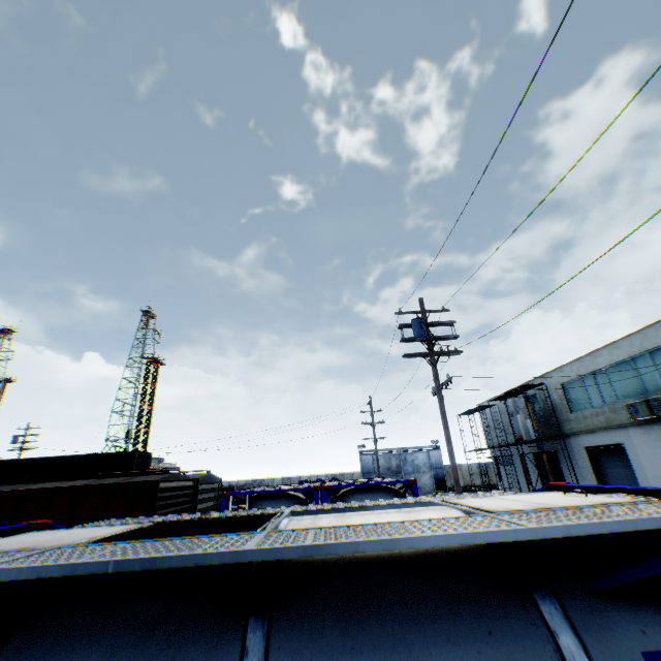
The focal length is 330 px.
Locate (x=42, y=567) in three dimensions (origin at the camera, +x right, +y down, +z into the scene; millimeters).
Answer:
(-1523, 1255, 1750)

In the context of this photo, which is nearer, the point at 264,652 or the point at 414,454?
the point at 264,652

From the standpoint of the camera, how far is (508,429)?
34312 millimetres

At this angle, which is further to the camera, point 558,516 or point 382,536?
point 558,516

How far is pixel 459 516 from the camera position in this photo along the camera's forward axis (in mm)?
2375

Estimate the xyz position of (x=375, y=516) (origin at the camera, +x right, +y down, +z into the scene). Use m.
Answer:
(0.38, 1.58, 2.80)

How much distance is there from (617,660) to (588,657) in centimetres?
14

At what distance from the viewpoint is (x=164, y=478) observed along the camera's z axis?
11.3 m

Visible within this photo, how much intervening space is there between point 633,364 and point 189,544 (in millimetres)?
26702

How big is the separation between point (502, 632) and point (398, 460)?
48.7 meters

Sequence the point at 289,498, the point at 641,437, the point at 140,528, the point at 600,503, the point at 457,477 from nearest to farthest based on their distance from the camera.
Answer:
the point at 600,503, the point at 140,528, the point at 289,498, the point at 457,477, the point at 641,437

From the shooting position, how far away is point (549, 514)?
87.9 inches

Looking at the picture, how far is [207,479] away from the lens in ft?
49.4

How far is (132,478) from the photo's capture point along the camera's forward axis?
1136 centimetres

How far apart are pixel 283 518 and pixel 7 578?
1.87 metres

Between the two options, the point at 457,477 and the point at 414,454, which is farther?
the point at 414,454

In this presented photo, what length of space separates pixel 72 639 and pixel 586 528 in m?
2.88

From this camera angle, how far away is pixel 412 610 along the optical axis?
185 centimetres

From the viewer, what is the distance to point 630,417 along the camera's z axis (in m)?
19.7

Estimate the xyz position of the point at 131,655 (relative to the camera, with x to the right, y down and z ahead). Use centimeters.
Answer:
(-104, 170, 173)

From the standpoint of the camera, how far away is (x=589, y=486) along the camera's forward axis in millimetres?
3695

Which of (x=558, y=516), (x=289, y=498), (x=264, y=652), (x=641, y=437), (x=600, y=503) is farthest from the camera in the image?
(x=641, y=437)

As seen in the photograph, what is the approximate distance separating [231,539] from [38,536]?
7.57ft
